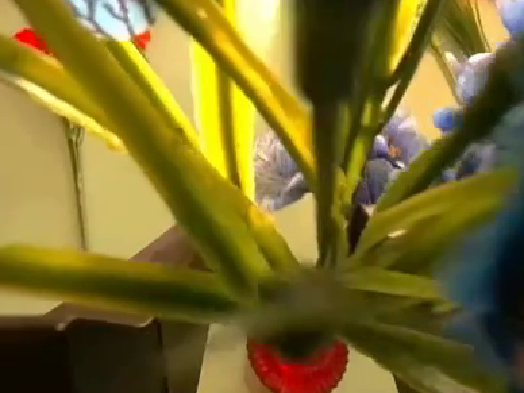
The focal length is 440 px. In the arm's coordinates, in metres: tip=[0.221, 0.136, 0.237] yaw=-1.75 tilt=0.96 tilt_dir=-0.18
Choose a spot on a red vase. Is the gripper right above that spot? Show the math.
Red vase: pixel (307, 378)
Spot straight below the gripper: (270, 373)
Offset right in the image ≈ 0.017 m
Offset up in the image ≈ -0.015 m
Image right, in the arm's axes = (cos(yaw), sin(yaw)) = (cos(-1.75), sin(-1.75)) = (-0.178, -0.984)
Image up, in the arm's axes = (-sin(yaw), cos(yaw)) = (0.984, -0.178)
Move = offset right × image right + offset up × image up = 0.017 × (-0.178, -0.984) + (-0.015) × (0.984, -0.178) = (-0.018, -0.014) m
Goal = tip + move = (0.221, 0.136) + (-0.018, -0.014) = (0.203, 0.122) m
Length of the move = √((-0.018)² + (-0.014)²) = 0.023 m
Lined up (within 0.02 m)? 0.023 ≥ 0.02, so no
